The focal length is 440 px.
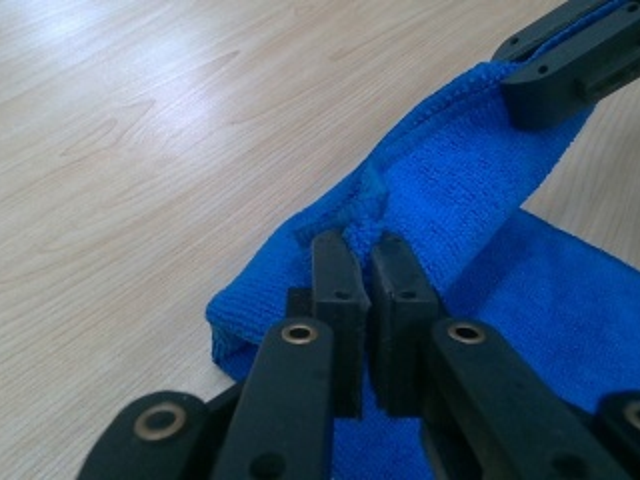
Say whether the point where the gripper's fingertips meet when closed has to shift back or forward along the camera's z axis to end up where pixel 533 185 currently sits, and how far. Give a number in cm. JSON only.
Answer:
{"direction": "forward", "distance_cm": 2.7}

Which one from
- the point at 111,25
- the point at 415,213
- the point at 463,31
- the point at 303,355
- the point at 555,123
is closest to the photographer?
the point at 303,355

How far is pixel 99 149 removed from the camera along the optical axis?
0.754 feet

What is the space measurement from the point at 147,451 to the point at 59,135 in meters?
0.235

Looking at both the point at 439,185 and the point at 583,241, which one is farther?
the point at 583,241

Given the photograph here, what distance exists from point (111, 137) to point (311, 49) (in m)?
0.147

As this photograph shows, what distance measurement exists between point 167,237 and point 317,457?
0.169 meters

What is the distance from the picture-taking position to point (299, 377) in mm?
61

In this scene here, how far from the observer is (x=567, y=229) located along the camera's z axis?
21.7 centimetres

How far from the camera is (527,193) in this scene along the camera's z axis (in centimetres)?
13.9

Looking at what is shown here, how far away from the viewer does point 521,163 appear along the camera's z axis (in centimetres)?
14.0

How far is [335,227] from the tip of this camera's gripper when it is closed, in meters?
0.012

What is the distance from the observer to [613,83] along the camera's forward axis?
0.419 feet

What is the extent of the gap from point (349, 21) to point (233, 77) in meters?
0.110

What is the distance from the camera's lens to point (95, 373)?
16.0cm

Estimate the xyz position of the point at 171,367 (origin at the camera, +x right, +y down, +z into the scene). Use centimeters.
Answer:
(-5.7, 4.8, 16.4)

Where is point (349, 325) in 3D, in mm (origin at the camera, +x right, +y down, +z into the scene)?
(5, 15, 79)

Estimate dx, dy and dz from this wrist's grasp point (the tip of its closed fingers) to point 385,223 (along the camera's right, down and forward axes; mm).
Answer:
(9, -12, -3)

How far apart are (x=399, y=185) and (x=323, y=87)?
0.175 m

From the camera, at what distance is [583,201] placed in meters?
0.228

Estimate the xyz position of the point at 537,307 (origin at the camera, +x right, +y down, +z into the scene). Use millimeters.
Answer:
(92, 29, 186)

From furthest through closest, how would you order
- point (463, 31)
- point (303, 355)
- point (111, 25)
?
point (463, 31) → point (111, 25) → point (303, 355)

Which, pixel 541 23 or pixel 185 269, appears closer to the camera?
pixel 541 23

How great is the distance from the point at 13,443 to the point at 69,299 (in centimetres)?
5.6

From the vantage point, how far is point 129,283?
18.3cm

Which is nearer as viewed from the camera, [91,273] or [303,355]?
[303,355]

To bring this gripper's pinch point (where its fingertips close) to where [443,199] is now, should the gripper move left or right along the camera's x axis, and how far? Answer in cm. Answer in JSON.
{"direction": "right", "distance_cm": 2.7}
